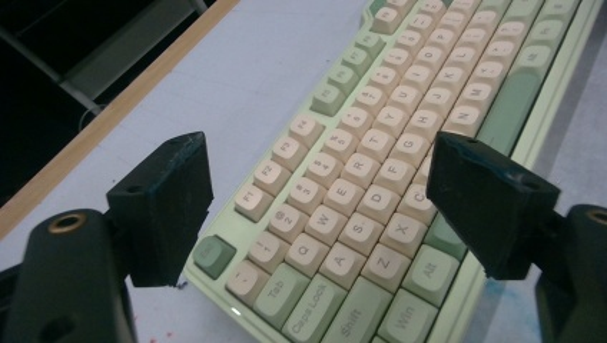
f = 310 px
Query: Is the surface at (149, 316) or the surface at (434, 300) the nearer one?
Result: surface at (434, 300)
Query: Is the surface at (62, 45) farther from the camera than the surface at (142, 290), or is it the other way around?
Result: surface at (62, 45)
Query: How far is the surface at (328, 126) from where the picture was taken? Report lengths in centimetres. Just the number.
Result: 20.2
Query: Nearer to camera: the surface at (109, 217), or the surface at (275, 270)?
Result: surface at (109, 217)
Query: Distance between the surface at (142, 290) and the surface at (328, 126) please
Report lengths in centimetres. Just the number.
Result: 17.2
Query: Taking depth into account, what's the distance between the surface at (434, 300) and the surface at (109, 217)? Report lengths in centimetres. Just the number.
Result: 12.6
